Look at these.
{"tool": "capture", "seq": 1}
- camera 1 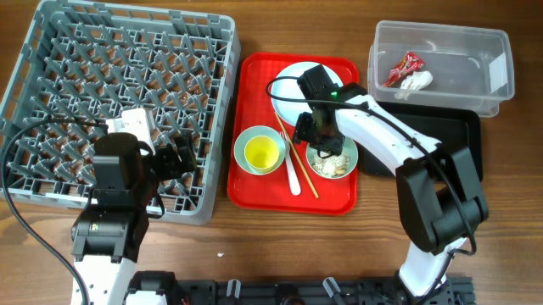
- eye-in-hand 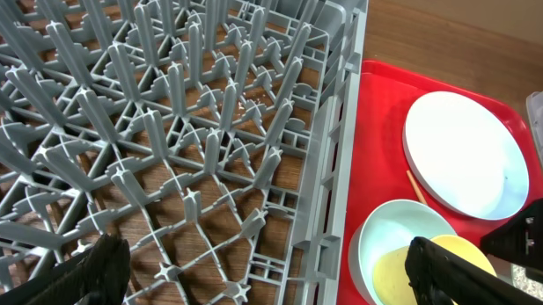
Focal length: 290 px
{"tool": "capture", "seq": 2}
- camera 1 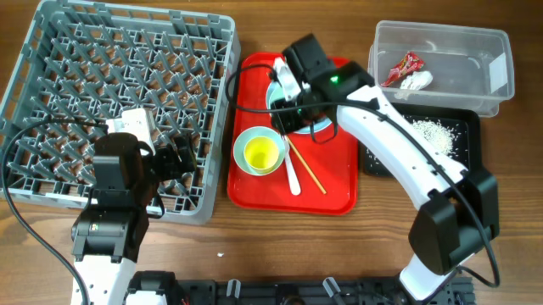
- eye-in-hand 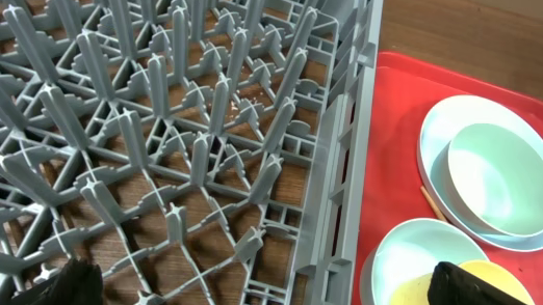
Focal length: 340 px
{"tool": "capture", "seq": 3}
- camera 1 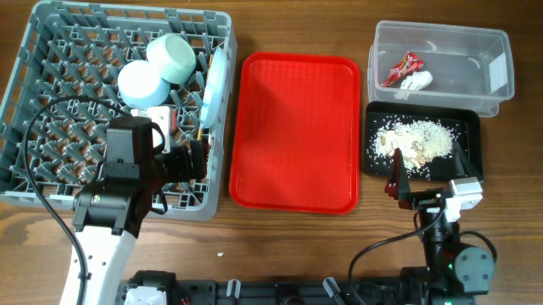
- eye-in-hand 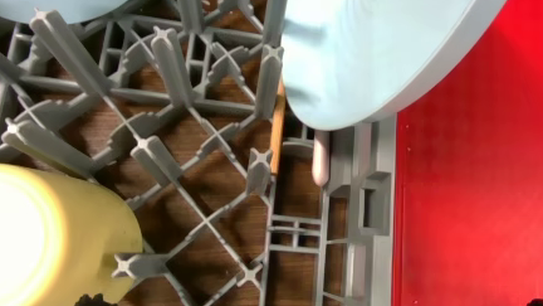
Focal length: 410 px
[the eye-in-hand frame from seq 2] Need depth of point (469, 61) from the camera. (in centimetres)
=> About 47.4 cm.
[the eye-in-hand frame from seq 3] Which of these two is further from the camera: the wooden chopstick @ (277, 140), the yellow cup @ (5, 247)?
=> The wooden chopstick is the farther one.
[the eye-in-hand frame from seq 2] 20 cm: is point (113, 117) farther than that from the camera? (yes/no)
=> yes
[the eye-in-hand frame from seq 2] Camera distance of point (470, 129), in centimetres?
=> I'd estimate 36.0 cm.
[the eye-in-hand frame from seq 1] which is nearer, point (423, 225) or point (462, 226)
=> point (423, 225)
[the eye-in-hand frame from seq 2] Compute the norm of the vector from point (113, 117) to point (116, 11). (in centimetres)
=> I'd say 9.0 cm.
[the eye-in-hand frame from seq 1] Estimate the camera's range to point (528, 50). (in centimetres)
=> That's 54.9 cm.
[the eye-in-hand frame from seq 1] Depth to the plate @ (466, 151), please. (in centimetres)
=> 39.8 cm or so.
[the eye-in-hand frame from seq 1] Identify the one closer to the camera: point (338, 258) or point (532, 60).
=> Point (338, 258) is closest.
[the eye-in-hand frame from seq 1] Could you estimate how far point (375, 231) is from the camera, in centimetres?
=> 31.5 cm, roughly.
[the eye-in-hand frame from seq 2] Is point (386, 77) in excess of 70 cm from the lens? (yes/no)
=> no
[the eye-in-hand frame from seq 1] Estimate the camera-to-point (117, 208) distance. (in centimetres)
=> Close to 25.9 cm.
